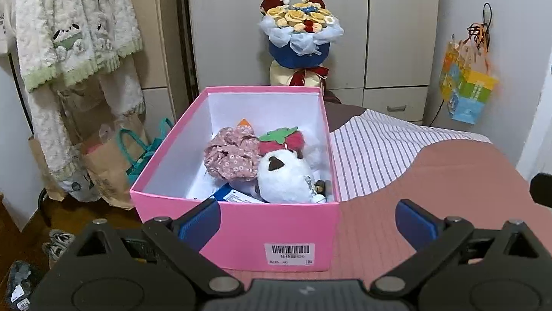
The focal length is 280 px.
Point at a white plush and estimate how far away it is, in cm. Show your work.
Location: (290, 183)
Edge pixels: (257, 176), (311, 176)
Span in pixels = 311 − 257 = 54 px
Actual span ≈ 6.6 cm
Depth = focal length × actual span ÷ span in pixels = 280 × 6.6 ÷ 54 = 34.2 cm
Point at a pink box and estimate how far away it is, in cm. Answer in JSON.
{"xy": [174, 181], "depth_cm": 33.8}
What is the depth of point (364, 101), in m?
1.240
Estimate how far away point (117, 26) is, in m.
0.845
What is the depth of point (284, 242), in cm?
25.8
